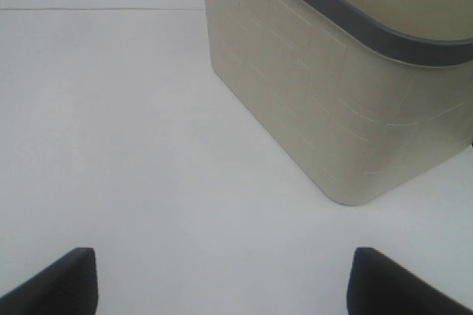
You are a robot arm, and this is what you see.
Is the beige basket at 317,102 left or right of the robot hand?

Right.

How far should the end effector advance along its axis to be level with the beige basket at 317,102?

Approx. 10.2 inches.

